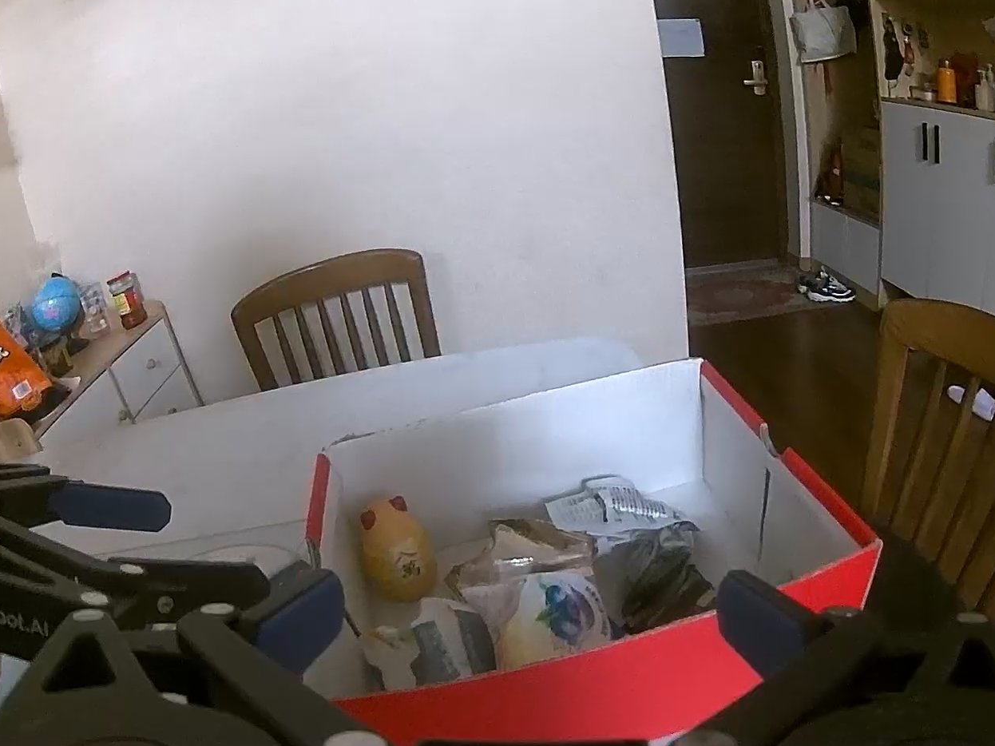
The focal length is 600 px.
How far away does the box near [858, 152] sit from the point where this was shot? Answer in a sentence.
Answer: I'd say 2.12 metres.
need width of the yellow chick-shaped toy near [397, 556]
Tell me briefly.
Answer: 0.05 metres, roughly.
What distance is the yellow chick-shaped toy near [397, 556] from the camera at? Answer in a sentence.
Answer: The depth is 0.38 metres.
